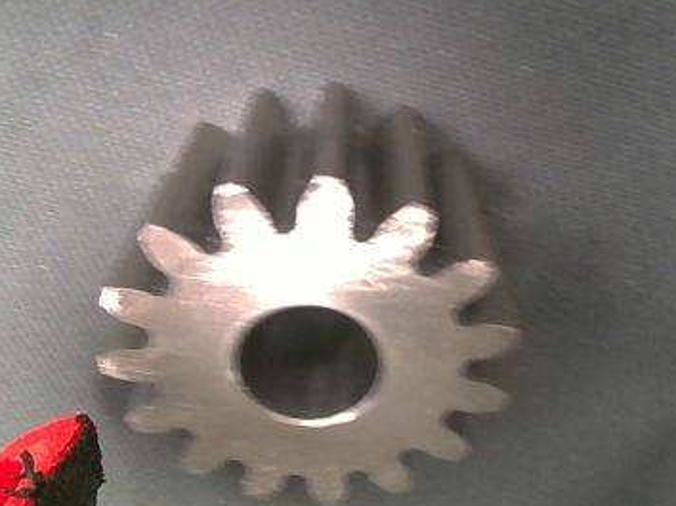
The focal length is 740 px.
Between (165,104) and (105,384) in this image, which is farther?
(105,384)

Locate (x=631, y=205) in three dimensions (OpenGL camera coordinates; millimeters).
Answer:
(37, 6, -91)

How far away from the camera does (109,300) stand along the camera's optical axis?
7.1 centimetres

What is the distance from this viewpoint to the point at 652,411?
10.8 centimetres

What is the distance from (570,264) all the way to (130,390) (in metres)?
0.06

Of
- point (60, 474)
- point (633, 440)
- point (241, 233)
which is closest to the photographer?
point (241, 233)

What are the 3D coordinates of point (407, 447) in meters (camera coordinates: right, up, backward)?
(0.008, -0.021, -0.080)

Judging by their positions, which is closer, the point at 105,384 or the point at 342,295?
the point at 342,295

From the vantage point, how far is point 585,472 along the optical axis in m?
0.11

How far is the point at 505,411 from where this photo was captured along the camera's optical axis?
0.355 feet

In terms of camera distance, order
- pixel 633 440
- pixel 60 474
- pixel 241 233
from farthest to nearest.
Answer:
pixel 633 440 → pixel 60 474 → pixel 241 233

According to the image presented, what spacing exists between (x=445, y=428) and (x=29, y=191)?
0.06 meters

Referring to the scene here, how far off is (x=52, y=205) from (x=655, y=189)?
7.5cm

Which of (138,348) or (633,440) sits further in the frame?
(633,440)

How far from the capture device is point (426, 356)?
7.3 centimetres

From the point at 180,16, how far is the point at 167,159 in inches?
0.68

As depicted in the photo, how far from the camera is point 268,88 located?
0.09 metres

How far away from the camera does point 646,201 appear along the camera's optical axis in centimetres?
9.1

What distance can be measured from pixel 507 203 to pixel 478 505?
54 mm

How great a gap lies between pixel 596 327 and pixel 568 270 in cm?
1.1

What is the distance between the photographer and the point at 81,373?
0.11m

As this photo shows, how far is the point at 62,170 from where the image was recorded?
0.09 meters

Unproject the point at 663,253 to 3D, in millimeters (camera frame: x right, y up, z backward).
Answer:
(42, 0, -94)
